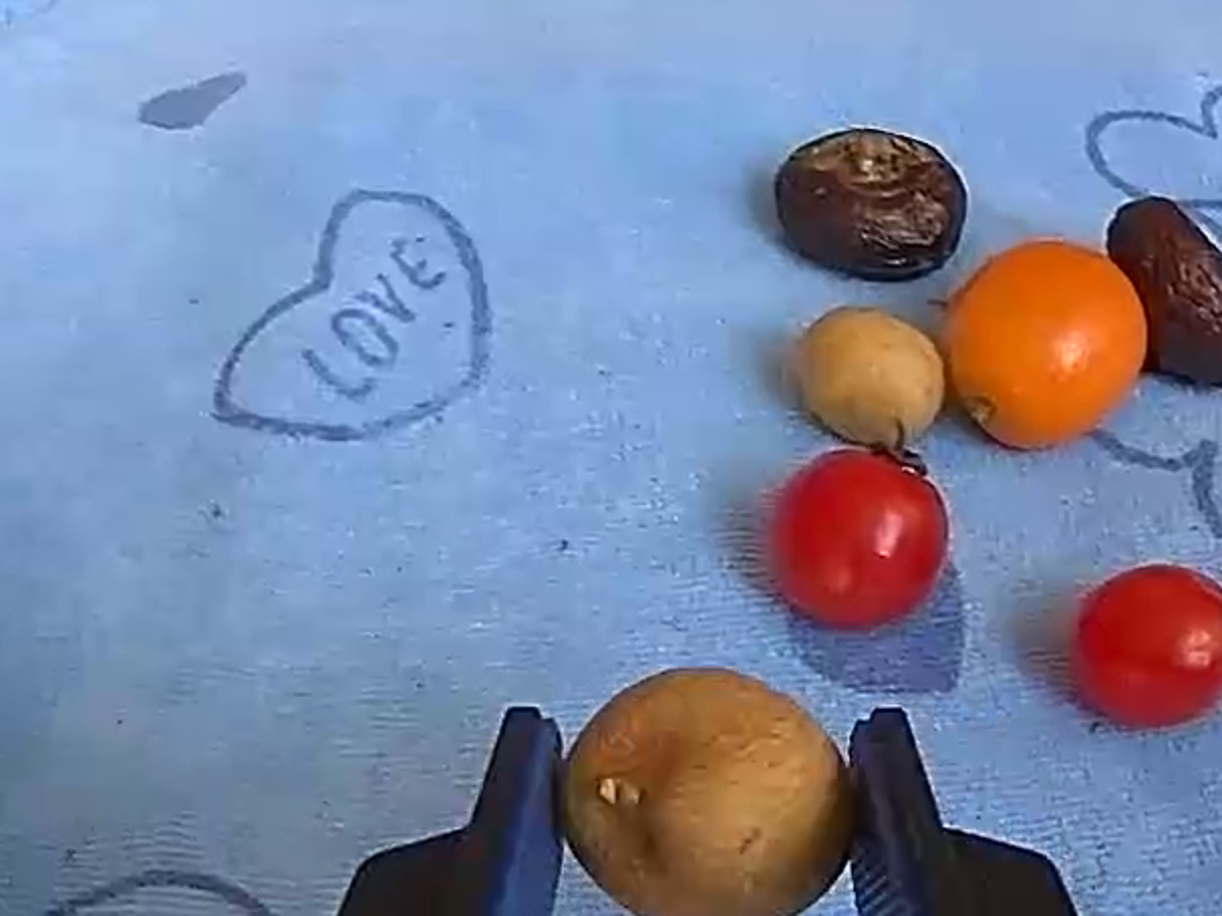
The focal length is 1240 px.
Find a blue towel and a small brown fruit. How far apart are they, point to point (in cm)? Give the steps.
Blue towel: pixel (512, 87), depth ≈ 32.9 cm
Small brown fruit: pixel (870, 375), depth ≈ 22.4 cm
Difference in the image plane ≈ 11.8 cm
Depth difference = 32.9 - 22.4 = 10.5 cm
Total distance = √(difference in the image plane² + depth difference²) = √(11.8² + 10.5²) = 15.8 cm
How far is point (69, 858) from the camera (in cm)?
17.0
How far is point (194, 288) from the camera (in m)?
0.27
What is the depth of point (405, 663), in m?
0.20
